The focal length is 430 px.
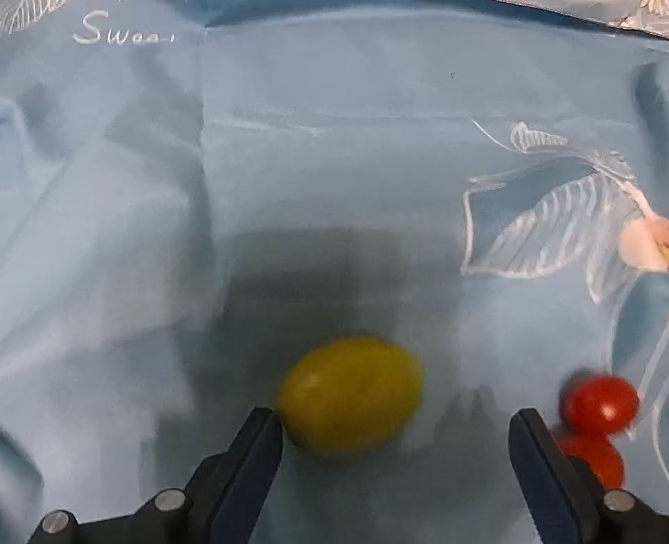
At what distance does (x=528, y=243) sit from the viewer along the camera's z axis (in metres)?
0.154

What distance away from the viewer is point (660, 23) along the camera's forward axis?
1.070 feet

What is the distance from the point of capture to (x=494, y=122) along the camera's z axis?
233 mm

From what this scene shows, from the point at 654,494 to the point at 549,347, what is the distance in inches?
3.12

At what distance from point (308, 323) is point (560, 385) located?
0.319 feet

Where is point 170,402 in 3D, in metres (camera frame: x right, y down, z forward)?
(-0.053, 0.039, 0.123)

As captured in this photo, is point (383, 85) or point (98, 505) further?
point (383, 85)

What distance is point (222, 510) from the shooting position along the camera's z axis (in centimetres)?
7.2

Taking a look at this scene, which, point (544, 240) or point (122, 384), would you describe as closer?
point (122, 384)

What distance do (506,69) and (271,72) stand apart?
17.1 centimetres

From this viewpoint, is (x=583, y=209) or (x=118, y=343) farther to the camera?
(x=583, y=209)

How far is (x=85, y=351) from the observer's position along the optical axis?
113mm

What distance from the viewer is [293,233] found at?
0.473 ft

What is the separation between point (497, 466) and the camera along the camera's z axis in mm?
126

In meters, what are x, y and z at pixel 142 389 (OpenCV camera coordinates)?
(-0.061, 0.035, 0.121)

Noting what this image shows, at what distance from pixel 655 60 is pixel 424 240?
1.369 ft

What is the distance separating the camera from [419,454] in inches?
5.04

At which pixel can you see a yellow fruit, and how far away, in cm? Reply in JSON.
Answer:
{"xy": [351, 394], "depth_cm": 11.1}
